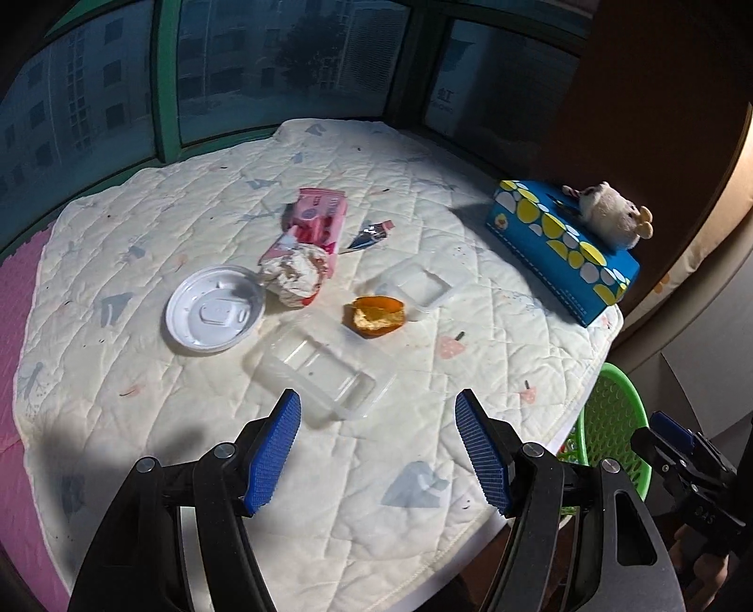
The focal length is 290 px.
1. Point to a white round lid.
214,309
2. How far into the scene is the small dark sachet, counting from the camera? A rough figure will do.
Its depth is about 34cm.
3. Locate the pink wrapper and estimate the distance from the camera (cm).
320,221, 31cm
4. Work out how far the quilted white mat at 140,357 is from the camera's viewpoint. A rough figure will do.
Maybe 19cm.
